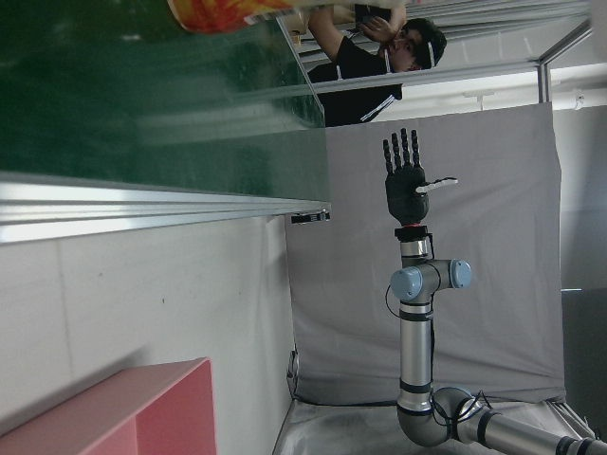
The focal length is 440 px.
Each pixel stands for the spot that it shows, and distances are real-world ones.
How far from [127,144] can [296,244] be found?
4.572ft

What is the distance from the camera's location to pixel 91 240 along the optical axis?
0.48 m

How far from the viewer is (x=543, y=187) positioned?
145.9 centimetres

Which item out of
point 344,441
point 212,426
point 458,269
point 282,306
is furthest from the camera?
point 282,306

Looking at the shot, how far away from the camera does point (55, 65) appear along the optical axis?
0.15 m

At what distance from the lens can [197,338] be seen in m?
0.75

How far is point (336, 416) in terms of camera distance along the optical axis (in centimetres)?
141.5

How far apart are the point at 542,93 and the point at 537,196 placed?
1.126 ft

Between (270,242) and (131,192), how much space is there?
1.17 metres

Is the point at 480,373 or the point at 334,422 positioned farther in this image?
the point at 480,373

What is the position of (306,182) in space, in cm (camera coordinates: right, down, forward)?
(0.4, -8.4, 81.8)

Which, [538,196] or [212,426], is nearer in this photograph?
[212,426]

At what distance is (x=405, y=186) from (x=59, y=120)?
1090 mm

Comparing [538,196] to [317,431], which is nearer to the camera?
[317,431]

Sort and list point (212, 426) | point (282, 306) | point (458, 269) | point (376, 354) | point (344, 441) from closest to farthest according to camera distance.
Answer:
point (212, 426), point (458, 269), point (344, 441), point (282, 306), point (376, 354)

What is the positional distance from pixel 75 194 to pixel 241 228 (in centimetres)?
90.1

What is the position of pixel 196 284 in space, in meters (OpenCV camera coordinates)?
(-0.188, 0.101, 0.765)

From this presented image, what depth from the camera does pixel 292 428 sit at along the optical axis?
1.31 meters

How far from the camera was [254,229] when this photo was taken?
1175 mm

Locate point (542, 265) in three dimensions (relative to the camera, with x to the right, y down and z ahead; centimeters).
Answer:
(80.1, 13.1, 147.5)

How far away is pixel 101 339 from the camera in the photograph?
19.25 inches

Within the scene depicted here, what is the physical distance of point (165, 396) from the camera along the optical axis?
53.7 cm

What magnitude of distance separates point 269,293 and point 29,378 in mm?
925
